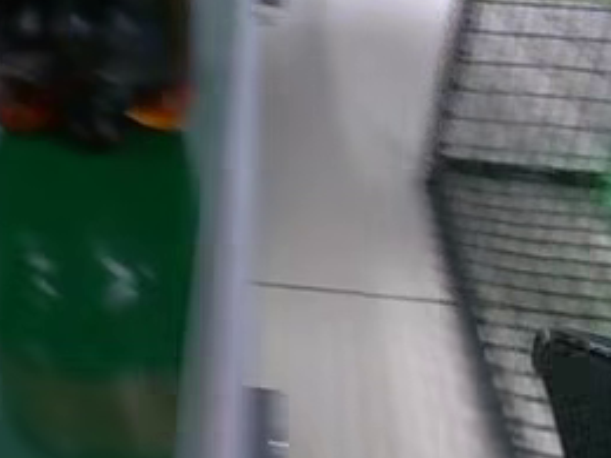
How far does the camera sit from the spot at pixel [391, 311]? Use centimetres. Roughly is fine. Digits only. 32
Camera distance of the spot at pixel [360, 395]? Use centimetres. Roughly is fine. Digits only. 28
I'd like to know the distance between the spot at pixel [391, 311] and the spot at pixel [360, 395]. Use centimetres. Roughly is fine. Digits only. 5
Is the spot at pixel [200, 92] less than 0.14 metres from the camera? Nope.
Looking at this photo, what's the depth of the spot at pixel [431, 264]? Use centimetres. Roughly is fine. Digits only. 35
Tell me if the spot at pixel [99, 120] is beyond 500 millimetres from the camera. Nope.
